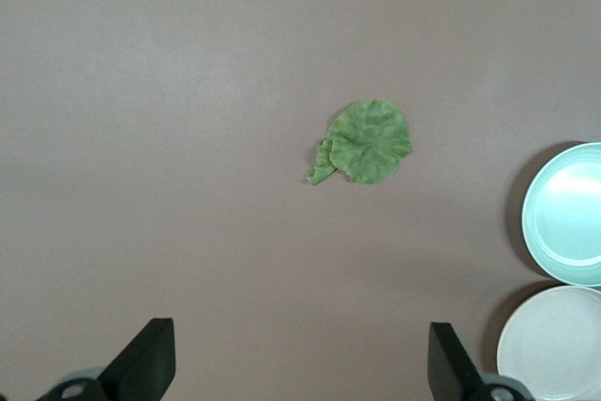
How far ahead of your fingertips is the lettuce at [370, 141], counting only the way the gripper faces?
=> 16.7 in
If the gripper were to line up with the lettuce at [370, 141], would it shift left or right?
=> Right
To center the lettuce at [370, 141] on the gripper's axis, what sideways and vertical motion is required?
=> Right by 2.5 in, up by 3.0 in
